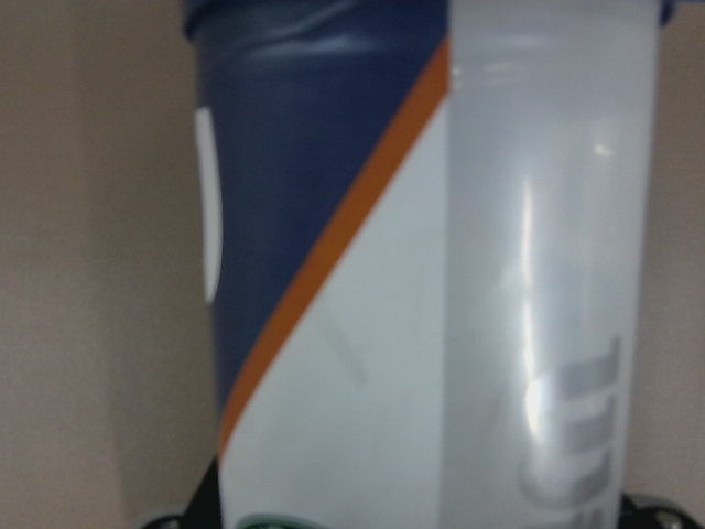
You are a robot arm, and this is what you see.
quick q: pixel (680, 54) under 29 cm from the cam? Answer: Yes.
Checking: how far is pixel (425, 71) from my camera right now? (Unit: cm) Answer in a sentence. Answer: Along the camera's viewing axis, pixel (425, 71) is 13 cm out.
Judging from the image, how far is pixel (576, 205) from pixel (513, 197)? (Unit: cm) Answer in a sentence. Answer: A straight line from pixel (576, 205) to pixel (513, 197) would be 2 cm long.
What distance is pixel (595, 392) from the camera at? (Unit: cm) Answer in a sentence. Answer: The distance from the camera to pixel (595, 392) is 15 cm.
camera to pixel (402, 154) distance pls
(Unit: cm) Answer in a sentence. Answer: The distance from the camera to pixel (402, 154) is 13 cm.
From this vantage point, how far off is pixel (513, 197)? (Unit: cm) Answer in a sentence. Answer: From the lens, pixel (513, 197) is about 14 cm away.
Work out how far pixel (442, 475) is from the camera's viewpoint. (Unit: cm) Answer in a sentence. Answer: From where the picture was taken, pixel (442, 475) is about 16 cm away.
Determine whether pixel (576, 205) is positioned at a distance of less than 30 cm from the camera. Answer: Yes.
